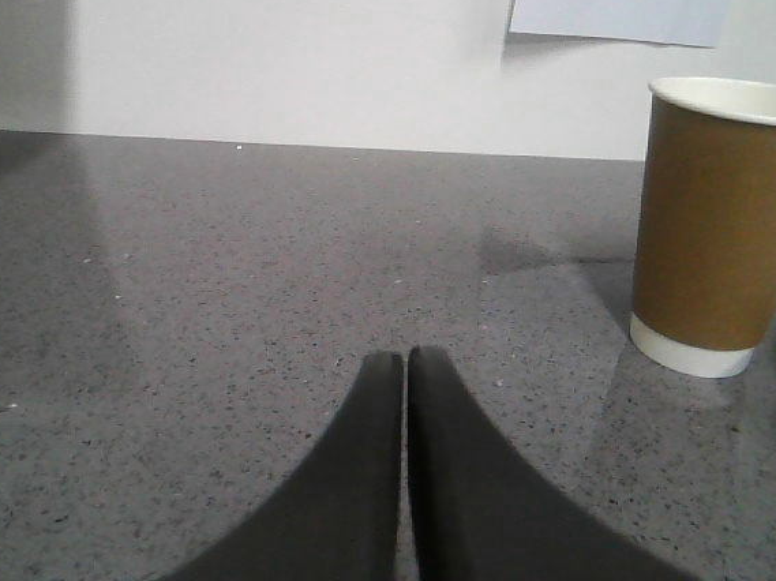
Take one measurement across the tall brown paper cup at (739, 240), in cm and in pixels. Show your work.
True span ~ 14.4 cm
Opposite edges: (727, 377), (753, 82)
Span in pixels = sqrt((753 - 727)**2 + (377 - 82)**2) = 296 px
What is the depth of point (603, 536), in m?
0.065
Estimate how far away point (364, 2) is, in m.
0.602
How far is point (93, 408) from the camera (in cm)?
26.6
